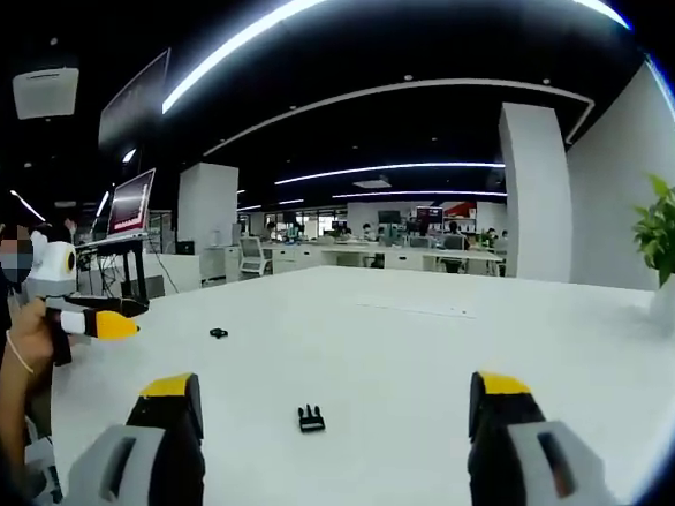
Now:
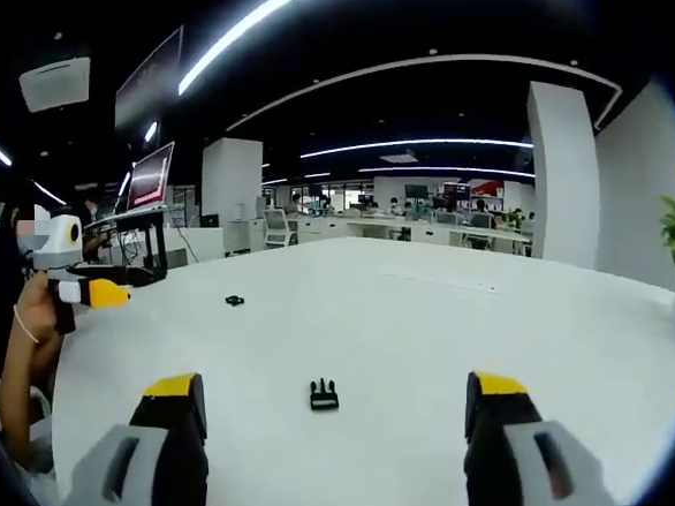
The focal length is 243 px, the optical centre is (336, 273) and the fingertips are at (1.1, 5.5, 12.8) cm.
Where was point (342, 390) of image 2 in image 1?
[328, 414]
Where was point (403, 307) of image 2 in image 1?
[379, 336]
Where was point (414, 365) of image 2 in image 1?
[390, 390]
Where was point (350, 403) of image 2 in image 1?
[337, 427]
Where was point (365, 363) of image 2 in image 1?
[346, 390]
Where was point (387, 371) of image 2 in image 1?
[366, 396]
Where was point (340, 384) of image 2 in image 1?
[324, 408]
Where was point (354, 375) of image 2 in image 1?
[338, 400]
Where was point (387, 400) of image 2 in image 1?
[367, 421]
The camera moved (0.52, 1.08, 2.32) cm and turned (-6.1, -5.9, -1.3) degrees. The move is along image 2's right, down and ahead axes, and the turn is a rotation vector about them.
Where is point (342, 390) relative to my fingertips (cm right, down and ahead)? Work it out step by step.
In image 1: (328, 414)
Lens distortion: too large to triangulate
Depth: about 17.7 cm
Right of the camera: about 0.5 cm
Down from the camera: about 9.3 cm
From the fingertips = (right, down, depth) - fingertips = (0.5, 9.3, 17.7) - (1.1, 5.5, 12.8) = (-0.6, 3.8, 4.9) cm
Is that point where the fingertips would close? no
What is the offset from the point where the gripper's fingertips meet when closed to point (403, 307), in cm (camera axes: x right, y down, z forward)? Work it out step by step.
In image 1: (379, 336)
Lens distortion: small
Corrected for the turn = (379, 336) rotated by (6.1, 5.9, 1.3) degrees = (403, 311)
Disparity in y = 311 - 307 = 4 px, too small to triangulate
Depth: about 34.6 cm
Right of the camera: about 9.8 cm
Down from the camera: about 5.0 cm
From the fingertips = (right, down, depth) - fingertips = (9.8, 5.0, 34.6) - (1.1, 5.5, 12.8) = (8.7, -0.5, 21.8) cm
Is that point where the fingertips would close? no
